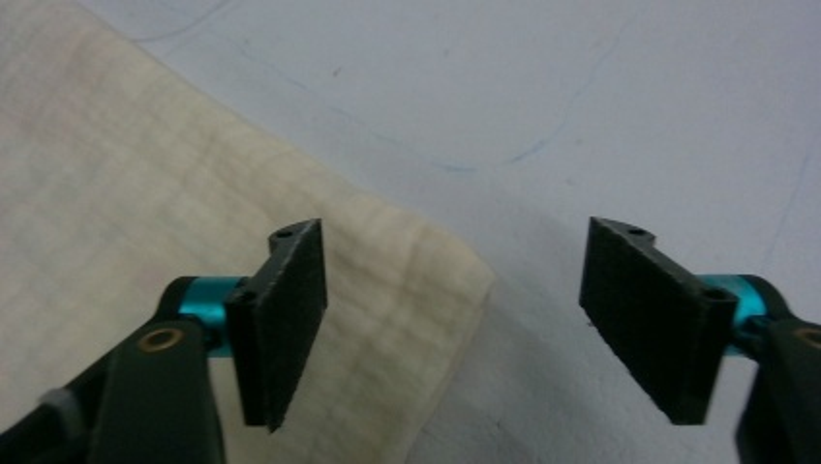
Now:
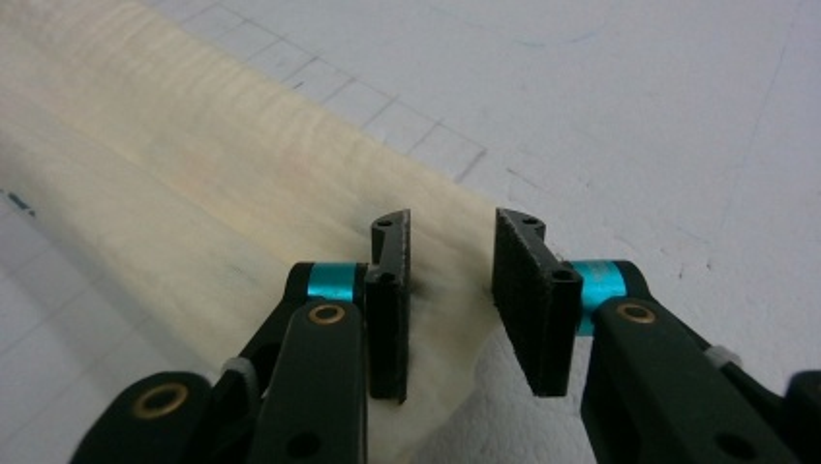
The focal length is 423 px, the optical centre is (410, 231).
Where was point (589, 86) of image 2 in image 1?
[522, 245]
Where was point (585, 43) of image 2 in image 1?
[529, 165]
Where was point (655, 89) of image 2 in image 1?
hidden
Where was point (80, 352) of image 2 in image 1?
out of view
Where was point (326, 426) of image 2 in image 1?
on the gripper
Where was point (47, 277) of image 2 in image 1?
out of view
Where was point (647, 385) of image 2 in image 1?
on the gripper
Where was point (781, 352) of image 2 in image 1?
out of view
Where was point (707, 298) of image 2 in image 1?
out of view
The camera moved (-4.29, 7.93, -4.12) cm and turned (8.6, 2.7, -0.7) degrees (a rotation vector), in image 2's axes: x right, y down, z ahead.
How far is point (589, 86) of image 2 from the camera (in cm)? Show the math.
In image 1: (522, 245)
Lens distortion: small
Without the rotation = (522, 245) rotated by (-8.6, -2.7, 0.7) degrees = (502, 310)
Parallax in y = 310 - 86 = 224 px
Pixels from centre = 310 - 231 = 79 px
Depth = (focal length * move down - pixels from centre * move ahead) / parallax = (423 * 7.93 - 79 * (-4.12)) / 224 = (3354.39 - (-325.48)) / 224 = 3679.87 / 224 = 16.4 cm
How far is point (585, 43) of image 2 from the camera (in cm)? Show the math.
In image 1: (529, 165)
Lens distortion: small
Without the rotation = (529, 165) rotated by (-8.6, -2.7, 0.7) degrees = (507, 231)
Parallax in y = 231 - 43 = 188 px
Pixels from centre = 231 - 231 = 0 px
Depth = (focal length * move down - pixels from centre * move ahead) / parallax = (423 * 7.93 - 0 * (-4.12)) / 188 = (3354.39 - 0) / 188 = 3354.39 / 188 = 17.8 cm
